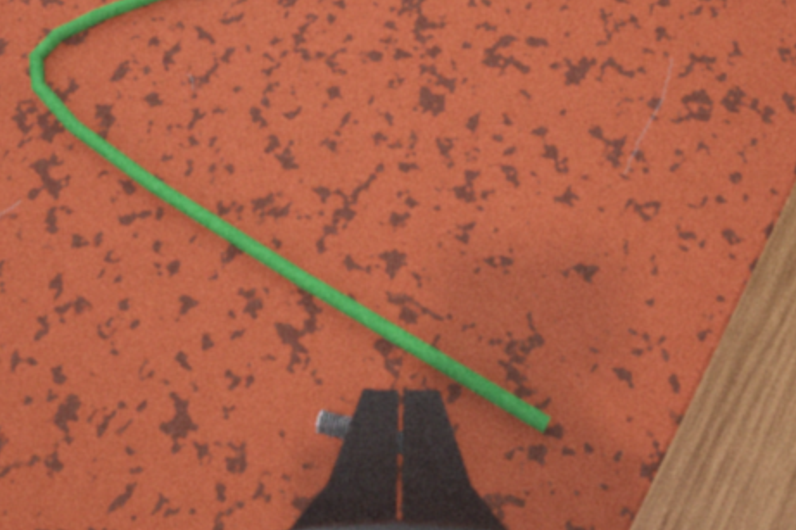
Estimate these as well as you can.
Prompt: Fingertips to the spot at pixel (784, 44): how far? Measure in millimetres.
Response: Approximately 245 millimeters

Prompt: Fingertips to the spot at pixel (582, 396): how far? Measure in millimetres.
Response: Approximately 137 millimeters

Prompt: Fingertips to the spot at pixel (50, 97): how far? Measure in millimetres.
Response: Approximately 239 millimeters

